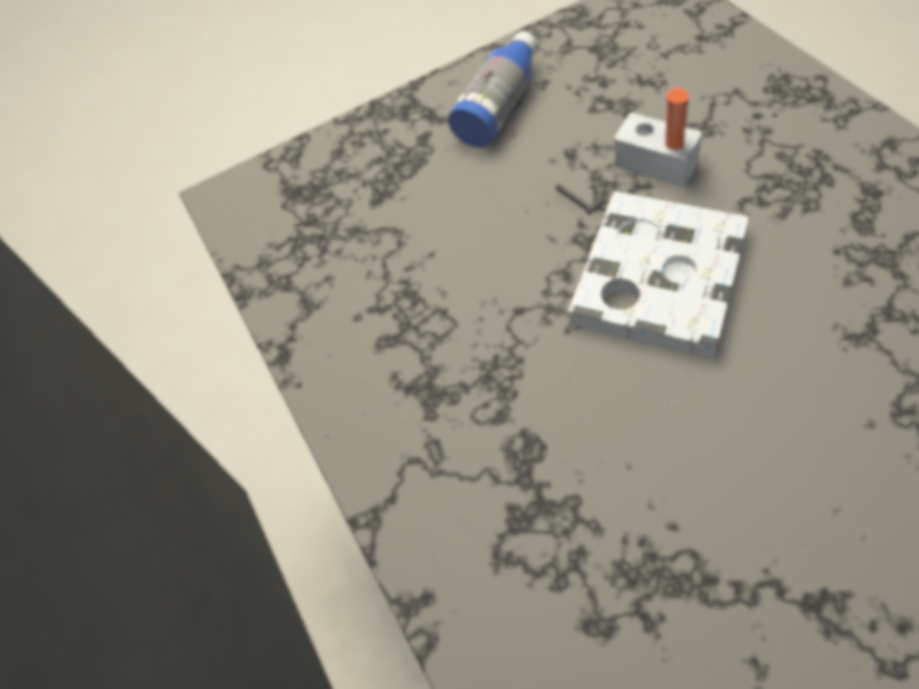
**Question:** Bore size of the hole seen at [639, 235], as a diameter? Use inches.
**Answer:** about 1.6 inches

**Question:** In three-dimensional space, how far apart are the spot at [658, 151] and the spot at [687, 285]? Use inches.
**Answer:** about 5.9 inches

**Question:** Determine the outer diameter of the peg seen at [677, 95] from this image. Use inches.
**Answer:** about 0.8 inches

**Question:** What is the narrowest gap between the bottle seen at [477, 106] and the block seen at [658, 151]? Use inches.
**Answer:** about 5.0 inches

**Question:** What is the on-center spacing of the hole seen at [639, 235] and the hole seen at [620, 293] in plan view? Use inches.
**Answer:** about 2.7 inches

